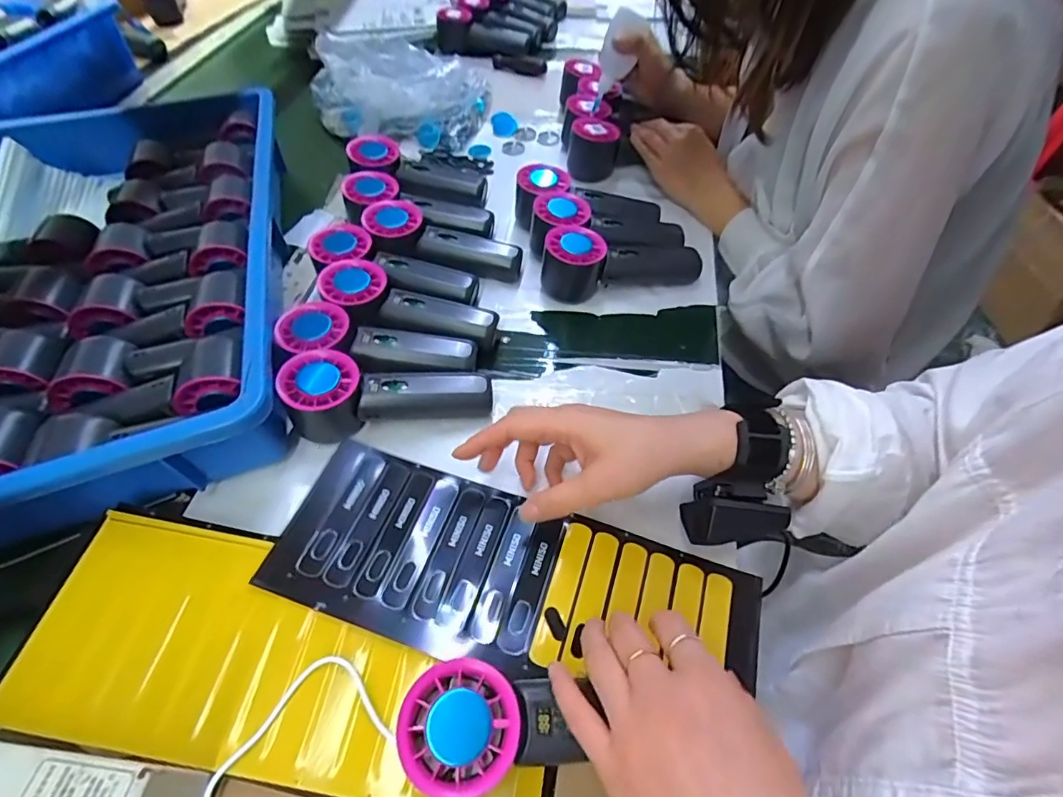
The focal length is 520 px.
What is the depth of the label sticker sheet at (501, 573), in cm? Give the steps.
Endpoints: (292, 515), (755, 670)
Physical size ≈ 31.4 cm
Size in the image = √((755 − 292)² + (670 − 515)²) = 488 px
Distance = focal length × physical size / size in the image = 520 × 31.4 / 488 = 33.5 cm
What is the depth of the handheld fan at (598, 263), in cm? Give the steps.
Endpoints: (542, 256), (699, 276)
Physical size ≈ 15.3 cm
Size in the image = √((699 − 542)² + (276 − 256)²) = 158 px
Distance = focal length × physical size / size in the image = 520 × 15.3 / 158 = 50.4 cm
